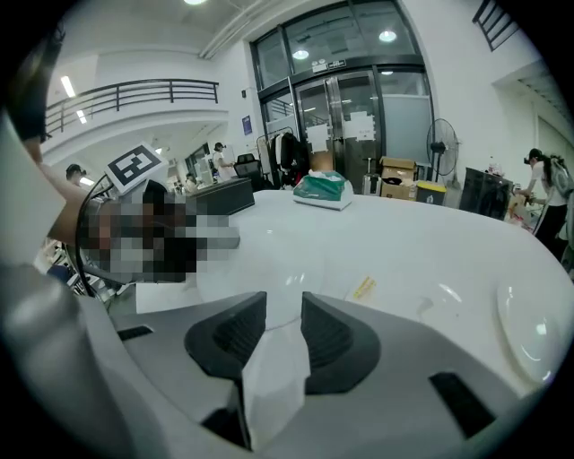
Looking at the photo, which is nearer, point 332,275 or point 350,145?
point 332,275

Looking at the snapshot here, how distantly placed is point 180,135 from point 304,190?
507.0 centimetres

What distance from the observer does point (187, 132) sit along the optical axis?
10.008 feet

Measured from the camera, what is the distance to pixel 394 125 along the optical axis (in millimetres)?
1631

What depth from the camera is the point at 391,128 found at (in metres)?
1.685

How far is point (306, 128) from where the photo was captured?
8.289ft

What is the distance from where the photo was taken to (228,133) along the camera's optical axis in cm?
325.8

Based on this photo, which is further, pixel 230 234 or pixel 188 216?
pixel 230 234

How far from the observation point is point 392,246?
182mm

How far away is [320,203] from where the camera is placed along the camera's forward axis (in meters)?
0.353

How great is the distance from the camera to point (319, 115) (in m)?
2.231

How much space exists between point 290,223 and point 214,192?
23.7 centimetres

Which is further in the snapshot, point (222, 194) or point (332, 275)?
point (222, 194)

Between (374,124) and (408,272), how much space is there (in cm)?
288.7

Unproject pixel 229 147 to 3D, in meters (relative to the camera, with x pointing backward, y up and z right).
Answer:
(-3.343, 2.269, -1.627)

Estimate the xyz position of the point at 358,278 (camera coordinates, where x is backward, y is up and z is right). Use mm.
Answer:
(-148, -62, 87)

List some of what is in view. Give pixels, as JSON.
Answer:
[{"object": "clear plate", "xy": [534, 327]}]

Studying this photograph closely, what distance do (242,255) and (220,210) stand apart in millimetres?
219
